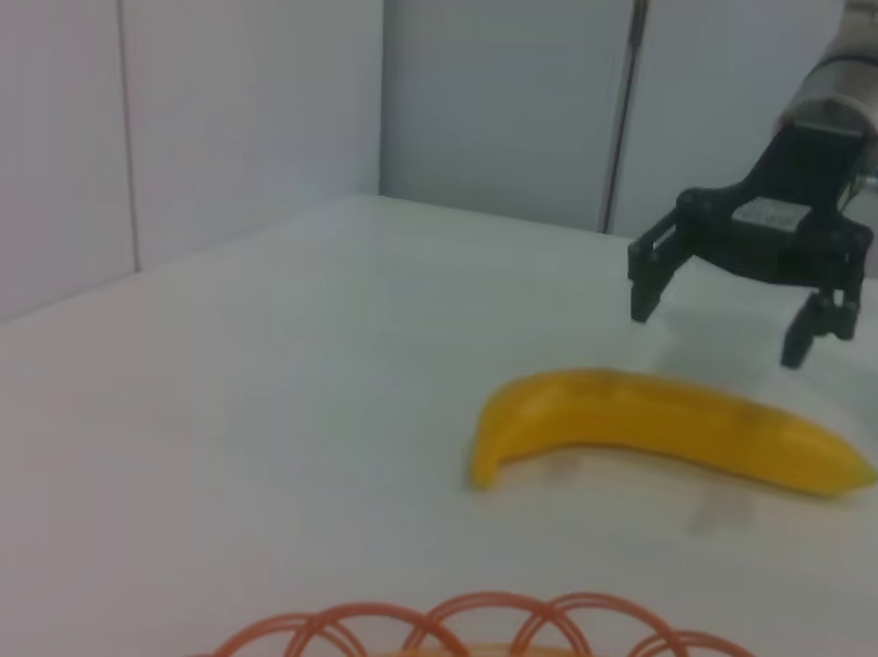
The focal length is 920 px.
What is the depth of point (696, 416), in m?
0.458
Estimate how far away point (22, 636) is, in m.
0.314
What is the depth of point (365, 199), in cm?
94.8
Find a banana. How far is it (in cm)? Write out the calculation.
Pixel: (544, 411)
Edges: (479, 428), (835, 435)
Size in the image = sqrt((835 - 479)^2 + (435 - 428)^2) = 356 px
Physical size ≈ 17.0 cm
Depth = focal length * physical size / size in the image = 920 * 17.0 / 356 = 43.9 cm
